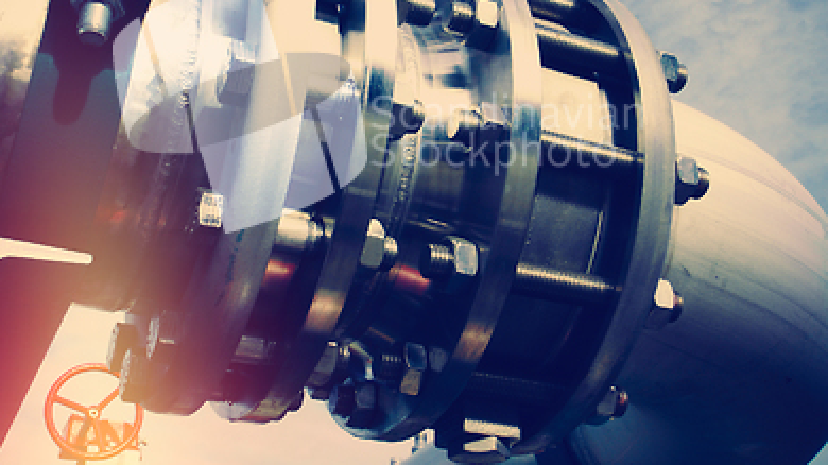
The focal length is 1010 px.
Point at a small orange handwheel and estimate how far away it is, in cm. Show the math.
Pixel: (90, 419)
Edges: (54, 383), (119, 453)
Span in pixels = √((119 − 54)² + (453 − 383)²) = 96 px
Actual span ≈ 29.0 cm
Depth = focal length × actual span / span in pixels = 1010 × 29.0 / 96 = 305.1 cm
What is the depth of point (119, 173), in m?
1.487
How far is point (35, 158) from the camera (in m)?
1.409
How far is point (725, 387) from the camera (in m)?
1.832
